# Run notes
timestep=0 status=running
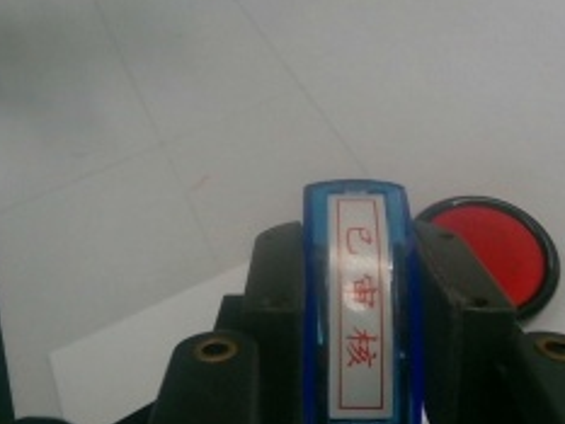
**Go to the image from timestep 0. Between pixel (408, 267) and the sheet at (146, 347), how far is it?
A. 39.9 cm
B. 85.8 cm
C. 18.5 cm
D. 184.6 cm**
C

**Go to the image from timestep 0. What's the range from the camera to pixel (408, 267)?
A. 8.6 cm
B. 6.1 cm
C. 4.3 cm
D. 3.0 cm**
A

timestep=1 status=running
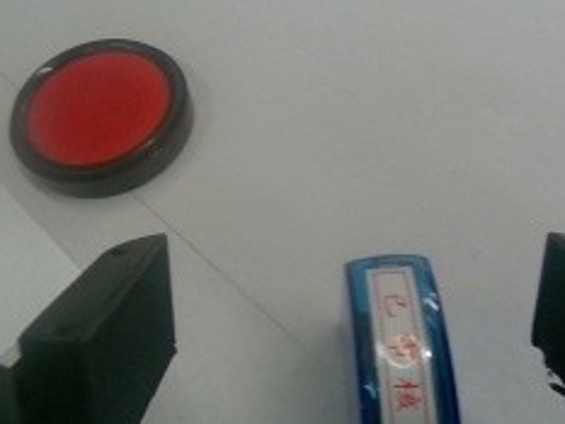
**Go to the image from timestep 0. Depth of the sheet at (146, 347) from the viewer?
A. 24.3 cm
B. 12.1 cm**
A

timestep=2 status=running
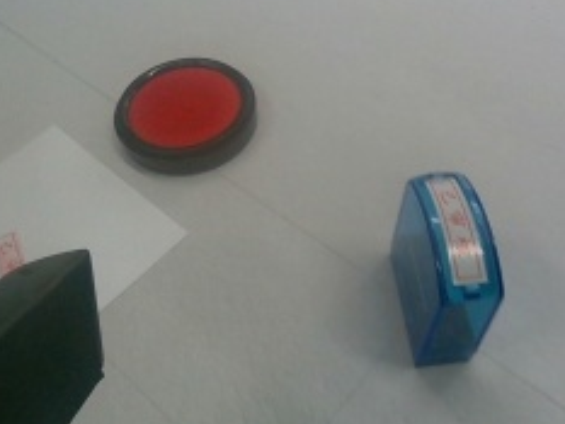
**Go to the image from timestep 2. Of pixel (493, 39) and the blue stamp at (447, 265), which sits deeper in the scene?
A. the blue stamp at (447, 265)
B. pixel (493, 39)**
B

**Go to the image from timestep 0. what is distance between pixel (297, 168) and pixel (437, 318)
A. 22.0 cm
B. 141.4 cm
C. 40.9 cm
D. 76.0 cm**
A

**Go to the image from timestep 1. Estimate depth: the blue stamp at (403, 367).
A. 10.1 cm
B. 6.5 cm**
A

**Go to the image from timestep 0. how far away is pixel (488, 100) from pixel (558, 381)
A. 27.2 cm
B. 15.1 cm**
A

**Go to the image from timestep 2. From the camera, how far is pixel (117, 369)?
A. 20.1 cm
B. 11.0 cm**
A

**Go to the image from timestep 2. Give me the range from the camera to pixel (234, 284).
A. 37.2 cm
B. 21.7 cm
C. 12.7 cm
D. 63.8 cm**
B

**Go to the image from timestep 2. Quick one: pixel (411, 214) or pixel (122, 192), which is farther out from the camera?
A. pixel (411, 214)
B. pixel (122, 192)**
B

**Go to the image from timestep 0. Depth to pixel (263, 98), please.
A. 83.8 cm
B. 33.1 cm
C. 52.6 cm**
B

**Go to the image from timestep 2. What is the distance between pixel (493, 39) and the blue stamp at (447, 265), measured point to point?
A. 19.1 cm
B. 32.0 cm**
A

